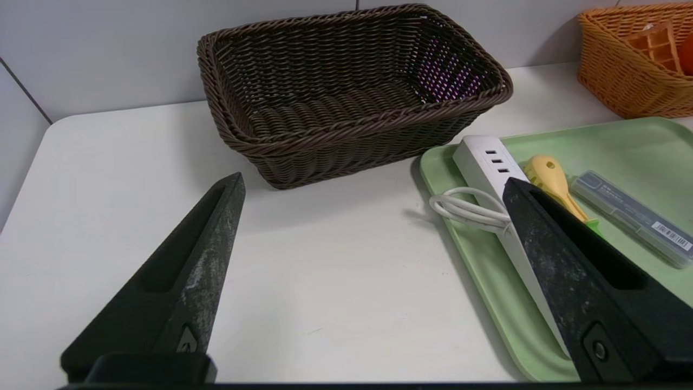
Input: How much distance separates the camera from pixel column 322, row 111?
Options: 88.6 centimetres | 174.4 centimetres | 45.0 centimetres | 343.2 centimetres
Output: 45.0 centimetres
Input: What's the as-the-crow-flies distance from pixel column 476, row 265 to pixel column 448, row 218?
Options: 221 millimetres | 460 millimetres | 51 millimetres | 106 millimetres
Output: 51 millimetres
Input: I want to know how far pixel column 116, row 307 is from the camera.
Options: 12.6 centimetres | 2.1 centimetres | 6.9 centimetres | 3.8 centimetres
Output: 6.9 centimetres
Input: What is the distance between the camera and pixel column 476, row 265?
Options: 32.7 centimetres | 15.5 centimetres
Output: 32.7 centimetres
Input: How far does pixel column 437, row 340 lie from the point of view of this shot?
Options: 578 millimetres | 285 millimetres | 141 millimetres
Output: 285 millimetres
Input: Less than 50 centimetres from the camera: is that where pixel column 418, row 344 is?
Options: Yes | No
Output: Yes
